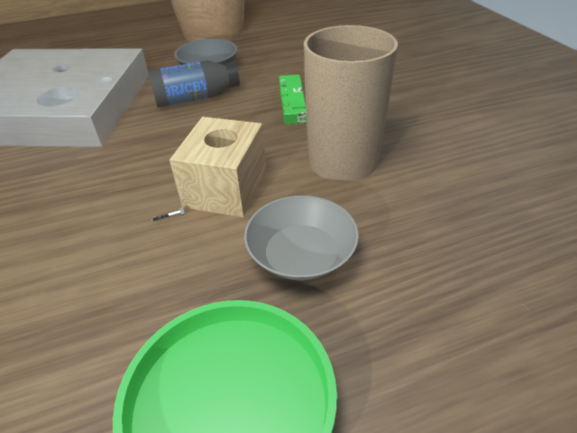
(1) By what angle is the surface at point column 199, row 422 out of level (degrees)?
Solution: 0
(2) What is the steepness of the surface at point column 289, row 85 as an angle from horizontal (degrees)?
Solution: 0
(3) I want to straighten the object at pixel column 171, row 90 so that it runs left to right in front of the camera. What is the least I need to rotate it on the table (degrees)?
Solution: 19
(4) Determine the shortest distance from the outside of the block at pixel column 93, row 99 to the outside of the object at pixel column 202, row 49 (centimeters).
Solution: 4
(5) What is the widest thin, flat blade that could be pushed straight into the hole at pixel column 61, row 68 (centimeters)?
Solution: 2
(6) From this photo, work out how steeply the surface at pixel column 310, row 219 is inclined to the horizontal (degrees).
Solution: 52
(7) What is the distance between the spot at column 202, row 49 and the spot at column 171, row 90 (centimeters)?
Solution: 15
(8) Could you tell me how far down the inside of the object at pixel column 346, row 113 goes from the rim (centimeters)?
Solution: 12
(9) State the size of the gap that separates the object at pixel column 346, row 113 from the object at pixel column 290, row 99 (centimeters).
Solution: 5
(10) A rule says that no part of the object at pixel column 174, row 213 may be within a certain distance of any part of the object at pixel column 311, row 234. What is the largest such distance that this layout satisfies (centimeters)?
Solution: 8
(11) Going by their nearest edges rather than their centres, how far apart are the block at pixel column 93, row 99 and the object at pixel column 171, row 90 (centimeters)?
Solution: 3
